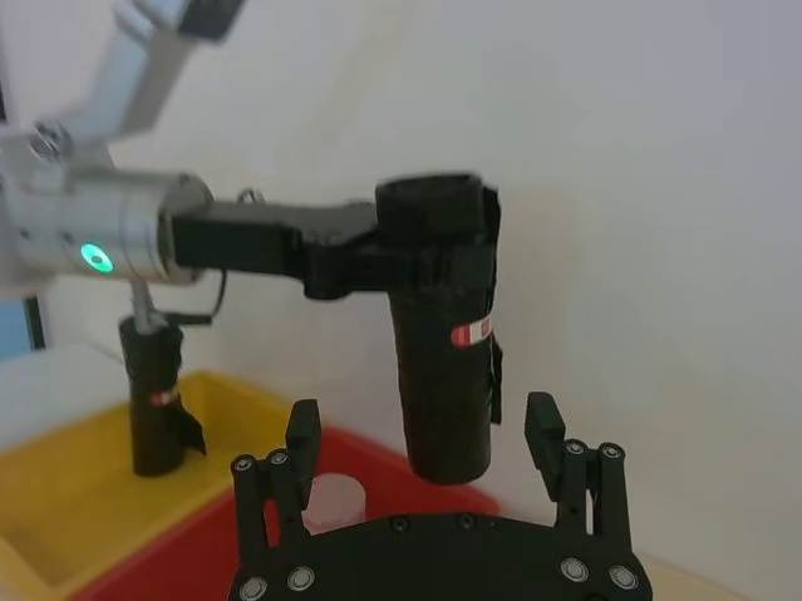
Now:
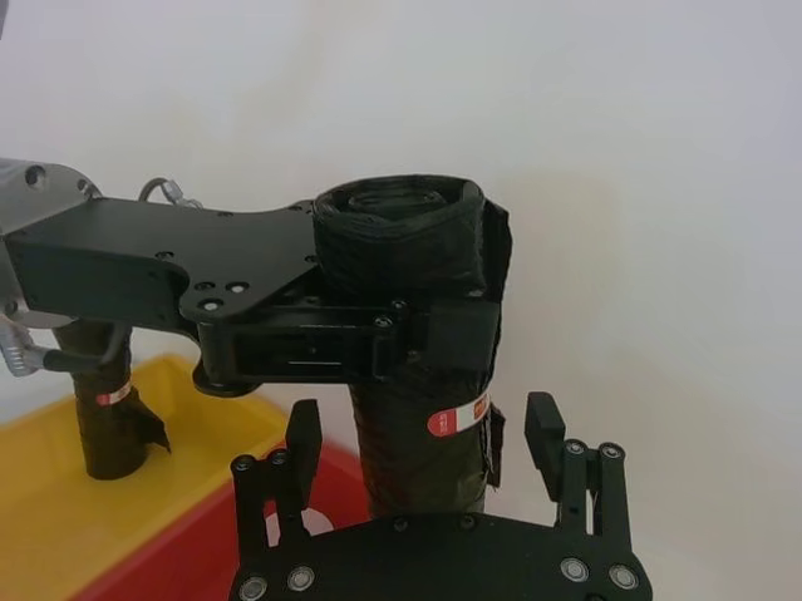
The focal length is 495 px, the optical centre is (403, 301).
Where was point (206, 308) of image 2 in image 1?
[322, 244]
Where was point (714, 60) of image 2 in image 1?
[628, 111]
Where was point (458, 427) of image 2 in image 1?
[471, 341]
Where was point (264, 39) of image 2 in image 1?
[304, 104]
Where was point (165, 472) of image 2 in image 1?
[201, 470]
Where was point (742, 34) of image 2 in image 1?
[642, 94]
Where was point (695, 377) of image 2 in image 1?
[639, 334]
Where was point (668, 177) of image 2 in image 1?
[606, 189]
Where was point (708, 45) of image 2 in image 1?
[623, 101]
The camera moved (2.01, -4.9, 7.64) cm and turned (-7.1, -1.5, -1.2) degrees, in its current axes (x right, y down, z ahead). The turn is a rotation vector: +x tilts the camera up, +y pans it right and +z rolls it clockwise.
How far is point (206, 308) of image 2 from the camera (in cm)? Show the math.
Same point in image 1: (322, 244)
Lens distortion: small
Corrected for the turn = (322, 244) rotated by (7.1, 1.5, 1.2) degrees = (335, 179)
Shift in x = 335 − 206 = 129 px
Pixels from centre = 335 − 403 = -68 px
Depth = (focal length × move right − pixels from centre × move ahead) ÷ shift = (495 × 2.01 − (-68) × 7.64) ÷ 129 = (994.95 − (-519.52)) ÷ 129 = 1514.47 ÷ 129 = 11.7 cm
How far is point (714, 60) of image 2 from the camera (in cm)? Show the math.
Same point in image 1: (628, 111)
Lens distortion: small
Corrected for the turn = (628, 111) rotated by (7.1, 1.5, 1.2) degrees = (662, 39)
Shift in x = 662 − 714 = -52 px
Pixels from centre = 662 − 403 = 259 px
Depth = (focal length × move right − pixels from centre × move ahead) ÷ shift = (495 × 2.01 − 259 × 7.64) ÷ (-52) = (994.95 − 1978.76) ÷ (-52) = -983.81 ÷ (-52) = 18.9 cm
